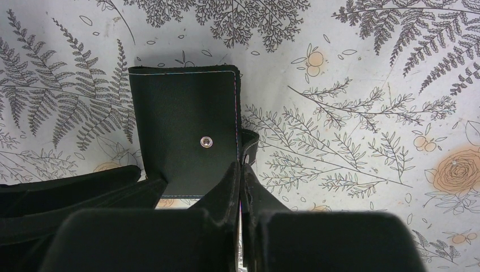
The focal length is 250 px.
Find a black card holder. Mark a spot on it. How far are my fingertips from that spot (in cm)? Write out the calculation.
Where the fingertips would meet: at (241, 169), depth ≈ 14.9 cm
Black card holder: at (185, 96), depth ≈ 16.4 cm
Forward = object depth - fingertip depth = 16.4 - 14.9 = 1.5 cm
Right of the fingertips ≈ -3.7 cm
Down from the fingertips ≈ -4.6 cm
Total distance = sqrt(forward^2 + right^2 + down^2) = sqrt(1.5^2 + (-3.7)^2 + (-4.6)^2) = 6.1 cm
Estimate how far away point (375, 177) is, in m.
0.202
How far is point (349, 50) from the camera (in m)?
0.161
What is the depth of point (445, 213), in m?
0.215
